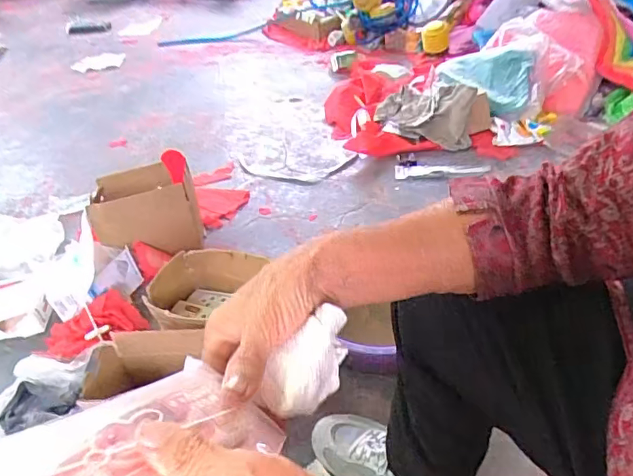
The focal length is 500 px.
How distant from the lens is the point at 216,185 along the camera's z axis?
1306mm

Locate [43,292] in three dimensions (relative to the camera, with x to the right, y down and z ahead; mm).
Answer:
(-527, 104, 967)

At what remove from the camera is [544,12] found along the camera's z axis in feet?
5.421

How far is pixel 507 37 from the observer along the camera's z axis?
168.1 centimetres

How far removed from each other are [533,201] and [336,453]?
20.02 inches

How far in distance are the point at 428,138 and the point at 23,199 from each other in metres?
1.120

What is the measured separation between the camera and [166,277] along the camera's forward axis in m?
0.859

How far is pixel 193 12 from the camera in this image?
2511 millimetres

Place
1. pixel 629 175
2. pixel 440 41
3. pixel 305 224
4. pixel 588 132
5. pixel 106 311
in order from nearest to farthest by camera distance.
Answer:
pixel 629 175, pixel 106 311, pixel 305 224, pixel 588 132, pixel 440 41

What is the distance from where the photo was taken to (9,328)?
964 mm

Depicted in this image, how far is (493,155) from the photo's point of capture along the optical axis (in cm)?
136.7

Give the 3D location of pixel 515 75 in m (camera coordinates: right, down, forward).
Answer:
(0.601, -0.492, 1.517)

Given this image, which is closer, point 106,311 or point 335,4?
point 106,311

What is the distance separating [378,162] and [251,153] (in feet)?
1.171

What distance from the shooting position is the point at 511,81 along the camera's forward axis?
149.9 centimetres

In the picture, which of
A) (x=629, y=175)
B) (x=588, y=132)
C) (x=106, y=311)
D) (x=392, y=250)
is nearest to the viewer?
(x=629, y=175)

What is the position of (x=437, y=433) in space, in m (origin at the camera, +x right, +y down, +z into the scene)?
(0.126, 0.205, 0.526)

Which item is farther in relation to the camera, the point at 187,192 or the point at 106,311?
the point at 187,192

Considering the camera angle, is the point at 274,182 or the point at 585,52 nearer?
the point at 274,182

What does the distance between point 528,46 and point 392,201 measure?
0.771 m

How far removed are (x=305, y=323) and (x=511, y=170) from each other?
45.76 inches

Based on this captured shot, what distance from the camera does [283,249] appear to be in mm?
1145

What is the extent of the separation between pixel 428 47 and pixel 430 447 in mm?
1762
